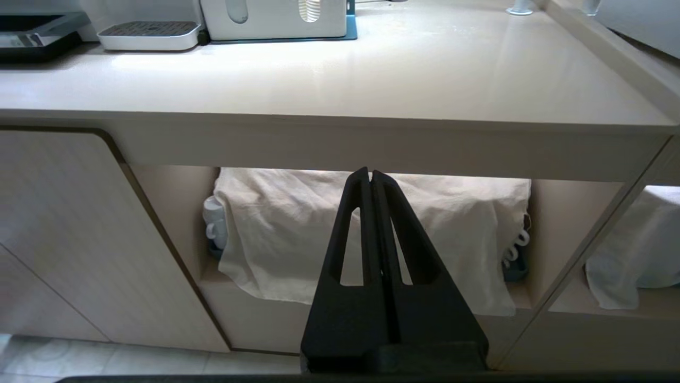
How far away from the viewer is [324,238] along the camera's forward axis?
802 millimetres

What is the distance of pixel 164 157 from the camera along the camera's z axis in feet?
1.863

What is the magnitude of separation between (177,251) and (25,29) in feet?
1.619

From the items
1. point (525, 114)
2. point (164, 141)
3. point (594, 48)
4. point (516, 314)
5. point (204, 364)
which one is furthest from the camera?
point (204, 364)

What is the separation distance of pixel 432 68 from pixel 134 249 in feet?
2.295

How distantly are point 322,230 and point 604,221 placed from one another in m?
0.544

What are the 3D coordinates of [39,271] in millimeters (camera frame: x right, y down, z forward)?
(-737, 185, 848)

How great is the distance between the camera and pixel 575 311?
0.799 meters

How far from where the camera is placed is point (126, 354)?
1.159m

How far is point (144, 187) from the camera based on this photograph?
638mm

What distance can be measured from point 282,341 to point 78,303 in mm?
579

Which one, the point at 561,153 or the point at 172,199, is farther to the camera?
the point at 172,199

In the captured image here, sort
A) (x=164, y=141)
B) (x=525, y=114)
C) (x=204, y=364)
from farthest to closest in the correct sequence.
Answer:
(x=204, y=364)
(x=164, y=141)
(x=525, y=114)

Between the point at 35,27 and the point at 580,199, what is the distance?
1.048 metres

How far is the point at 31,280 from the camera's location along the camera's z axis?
0.884 meters

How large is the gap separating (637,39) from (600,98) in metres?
0.250

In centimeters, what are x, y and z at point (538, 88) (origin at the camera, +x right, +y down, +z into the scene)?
(30.2, -16.3, 52.4)

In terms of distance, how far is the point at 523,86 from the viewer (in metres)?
0.528

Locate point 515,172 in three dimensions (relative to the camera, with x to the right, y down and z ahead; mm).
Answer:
(263, -35, 519)

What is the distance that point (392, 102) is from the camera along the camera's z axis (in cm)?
49.9

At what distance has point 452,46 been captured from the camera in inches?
25.92

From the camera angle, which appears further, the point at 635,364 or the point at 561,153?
the point at 635,364

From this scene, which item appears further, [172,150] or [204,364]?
[204,364]
